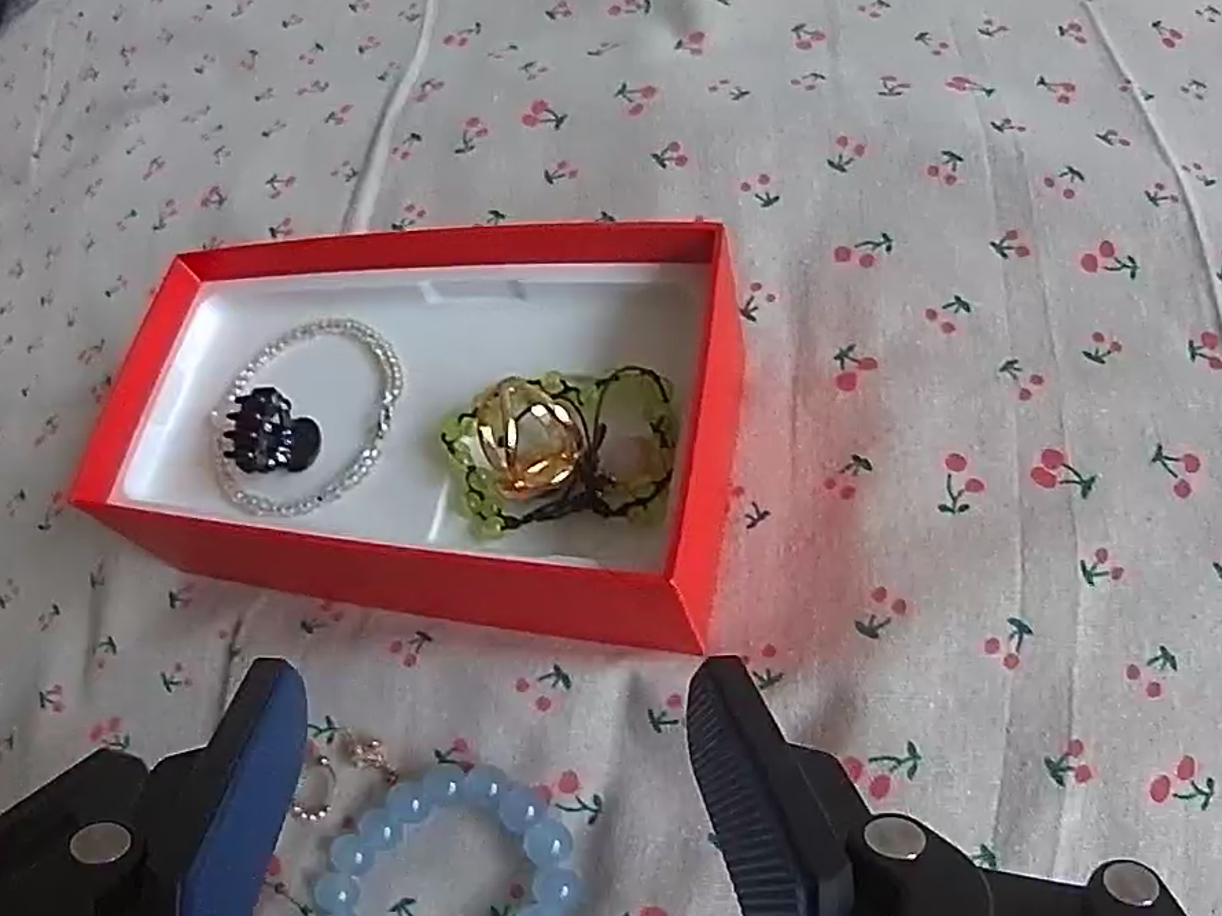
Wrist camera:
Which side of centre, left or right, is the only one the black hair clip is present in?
Left.
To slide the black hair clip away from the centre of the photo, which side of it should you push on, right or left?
Right.
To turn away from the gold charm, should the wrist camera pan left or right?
Right.
